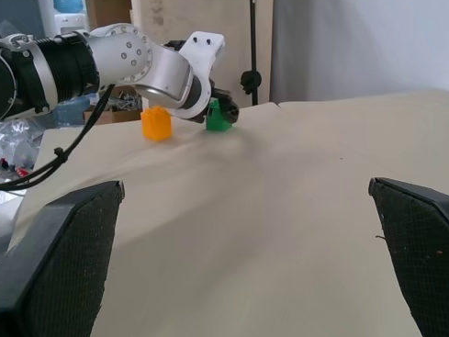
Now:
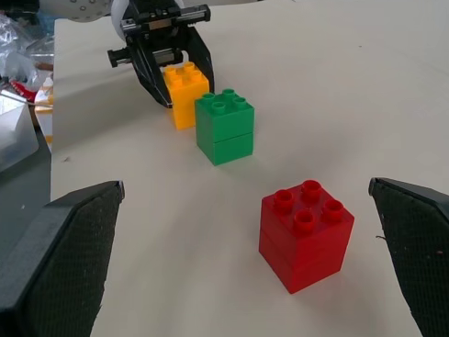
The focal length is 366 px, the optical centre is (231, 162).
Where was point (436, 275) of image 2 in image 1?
on the gripper
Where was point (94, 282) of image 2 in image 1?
on the gripper
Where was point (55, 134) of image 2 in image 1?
hidden
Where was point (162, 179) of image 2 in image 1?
[110, 328]
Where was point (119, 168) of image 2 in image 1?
hidden
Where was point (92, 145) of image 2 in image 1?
hidden
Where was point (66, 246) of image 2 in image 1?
on the gripper
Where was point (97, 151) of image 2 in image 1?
hidden
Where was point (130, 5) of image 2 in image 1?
moved
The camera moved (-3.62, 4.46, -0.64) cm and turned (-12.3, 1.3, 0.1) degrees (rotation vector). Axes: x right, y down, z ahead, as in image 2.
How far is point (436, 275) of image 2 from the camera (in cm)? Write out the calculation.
In image 1: it moves with the camera, so can't triangulate
Depth ~ 7.3 cm
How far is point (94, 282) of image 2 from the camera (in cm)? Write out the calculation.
In image 1: it moves with the camera, so can't triangulate
Depth ~ 8.0 cm
